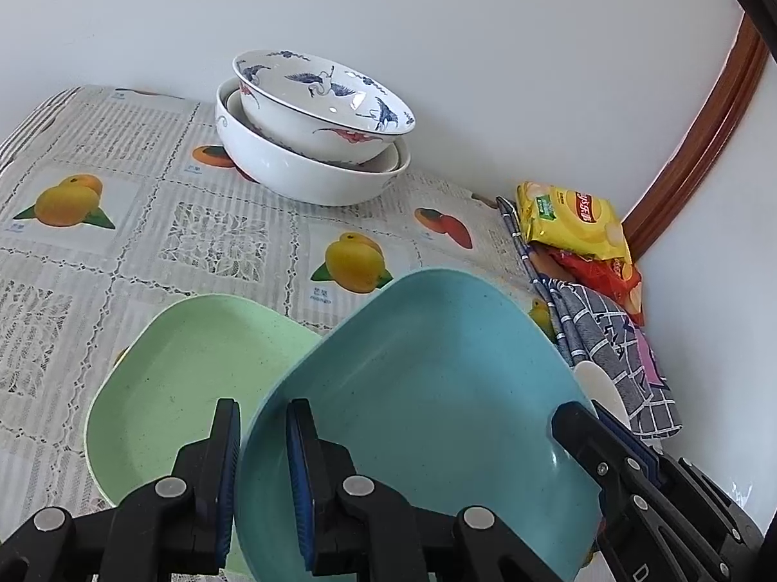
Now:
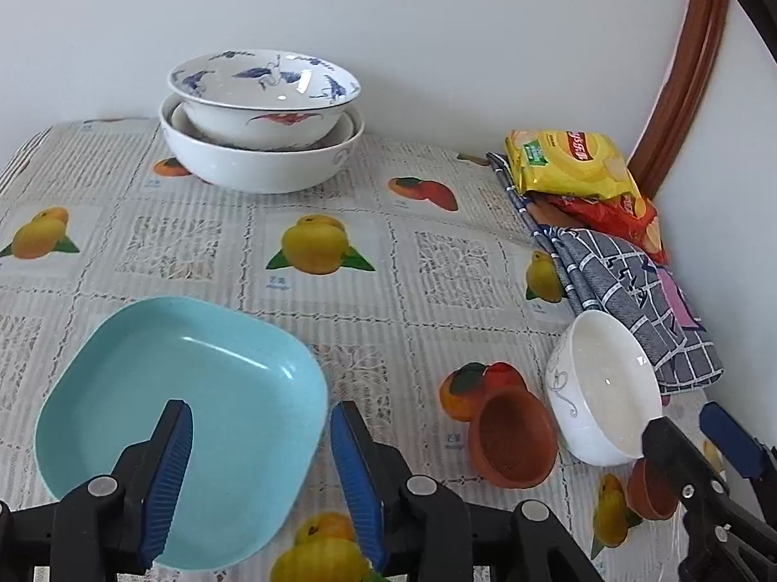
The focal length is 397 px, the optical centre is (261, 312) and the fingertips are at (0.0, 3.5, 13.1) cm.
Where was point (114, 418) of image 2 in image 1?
[163, 415]
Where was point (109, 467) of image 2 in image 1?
[168, 467]
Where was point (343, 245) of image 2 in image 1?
[379, 267]
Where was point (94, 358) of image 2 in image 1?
[149, 350]
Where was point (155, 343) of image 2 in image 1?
[211, 340]
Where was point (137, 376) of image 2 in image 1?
[188, 373]
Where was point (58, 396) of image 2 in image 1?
[110, 390]
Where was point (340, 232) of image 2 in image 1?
[377, 254]
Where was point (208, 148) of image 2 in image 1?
[267, 145]
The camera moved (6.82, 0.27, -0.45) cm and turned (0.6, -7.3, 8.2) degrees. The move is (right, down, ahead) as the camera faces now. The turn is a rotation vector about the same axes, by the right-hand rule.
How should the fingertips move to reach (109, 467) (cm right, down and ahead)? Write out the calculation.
Match in image 1: (168, 467)
Lens distortion: too large to triangulate
Depth: about 19.9 cm
Right of the camera: about -8.6 cm
Down from the camera: about 8.8 cm
From the fingertips = (right, down, depth) - fingertips = (-8.6, 8.8, 19.9) - (0.0, 3.5, 13.1) = (-8.6, 5.3, 6.8) cm
Between the fingers? no
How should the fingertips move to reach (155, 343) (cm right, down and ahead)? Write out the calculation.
Match in image 1: (211, 340)
Lens distortion: small
Corrected for the turn = (211, 340) rotated by (-0.6, 7.3, -8.2) degrees = (266, 347)
Parallax in x = 266 - 155 = 111 px
Pixels from centre = 266 - 261 = 5 px
Depth = (focal length * move right - pixels from centre * move ahead) / parallax = (397 * 6.82 - 5 * (-0.45)) / 111 = (2707.54 - (-2.25)) / 111 = 2709.79 / 111 = 24.4 cm
Right of the camera: about -6.7 cm
Down from the camera: about 2.0 cm
From the fingertips = (right, down, depth) - fingertips = (-6.7, 2.0, 24.4) - (0.0, 3.5, 13.1) = (-6.7, -1.5, 11.3) cm
Between the fingers? no
